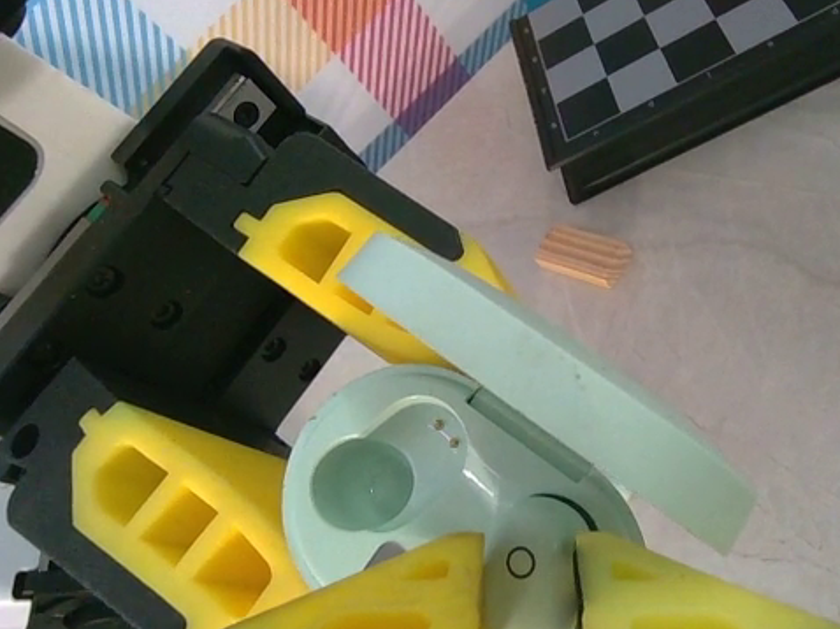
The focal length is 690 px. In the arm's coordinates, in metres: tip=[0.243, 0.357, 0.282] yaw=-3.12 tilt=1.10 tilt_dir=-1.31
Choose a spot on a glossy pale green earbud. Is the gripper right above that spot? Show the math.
Glossy pale green earbud: pixel (524, 589)
Where the gripper would land: (532, 571)
Gap right in the picture: about -0.001 m
Gap up in the picture: about -0.003 m
Picture right, in the arm's axes = (cos(yaw), sin(yaw)) = (cos(-3.12), sin(-3.12)) = (-1.000, -0.022)
Picture up, in the arm's axes = (-sin(yaw), cos(yaw)) = (0.022, -1.000)
Move = gap right * picture right + gap up * picture up = -0.001 * (-1.000, -0.022) + (-0.003) * (0.022, -1.000) = (0.001, 0.003) m
New position = tip + move = (0.243, 0.357) + (0.001, 0.003) = (0.244, 0.360) m
Length of the move = sqrt(0.001^2 + 0.003^2) = 0.003 m
Lined up (within 0.02 m)? 0.003 < 0.02, so yes
